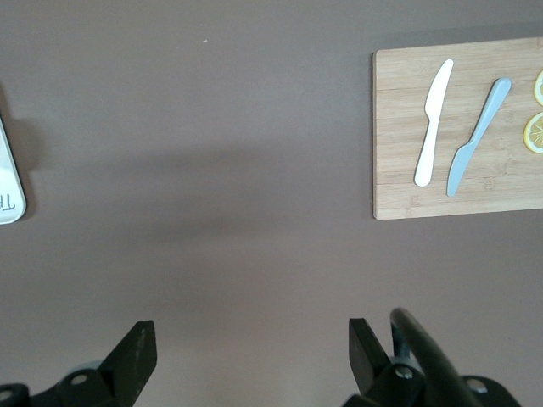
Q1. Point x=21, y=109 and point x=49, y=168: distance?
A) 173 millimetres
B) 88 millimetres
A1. B

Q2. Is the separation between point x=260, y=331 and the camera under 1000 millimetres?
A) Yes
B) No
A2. A

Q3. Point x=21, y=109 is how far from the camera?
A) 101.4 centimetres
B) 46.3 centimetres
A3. B

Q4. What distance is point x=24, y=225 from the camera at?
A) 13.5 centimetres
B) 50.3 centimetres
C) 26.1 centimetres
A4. B

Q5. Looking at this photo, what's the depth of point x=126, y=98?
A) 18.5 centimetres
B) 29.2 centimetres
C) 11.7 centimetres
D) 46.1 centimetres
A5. D

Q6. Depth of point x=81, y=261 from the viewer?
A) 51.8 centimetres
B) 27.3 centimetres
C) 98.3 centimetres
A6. A

